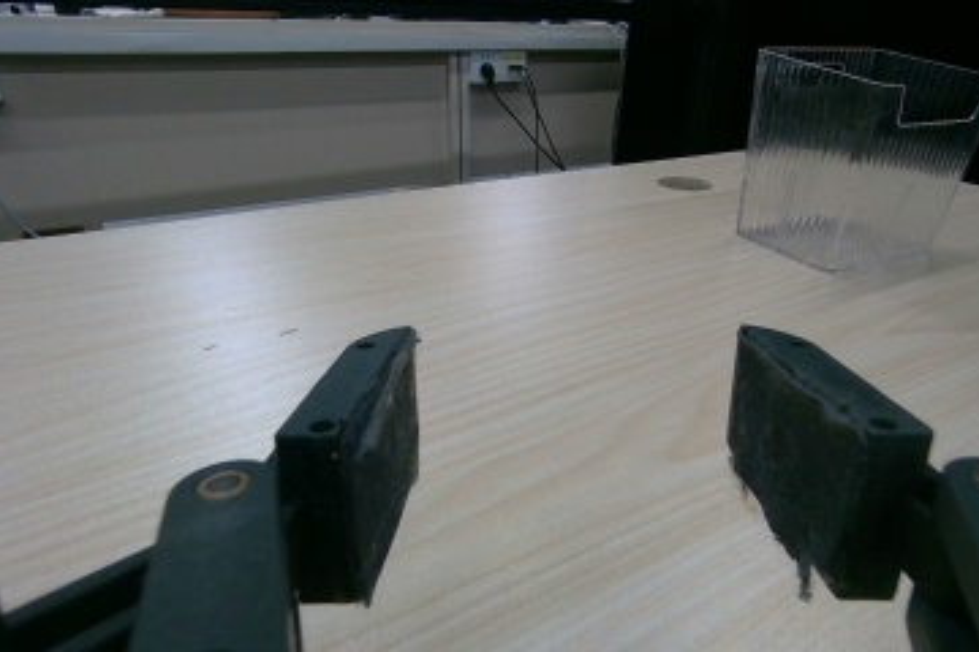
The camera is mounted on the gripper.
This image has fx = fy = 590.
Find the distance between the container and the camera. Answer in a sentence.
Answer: Its depth is about 0.302 m.
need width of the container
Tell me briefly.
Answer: Somewhere near 0.121 m.
